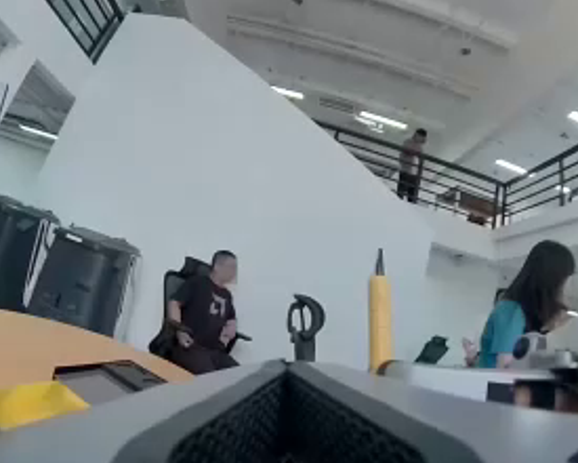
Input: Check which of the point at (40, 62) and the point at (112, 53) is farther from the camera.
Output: point at (112, 53)
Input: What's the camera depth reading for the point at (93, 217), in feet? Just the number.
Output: 9.5
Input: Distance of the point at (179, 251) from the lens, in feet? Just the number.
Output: 9.4
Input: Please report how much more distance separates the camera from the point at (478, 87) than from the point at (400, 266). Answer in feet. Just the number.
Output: 9.2
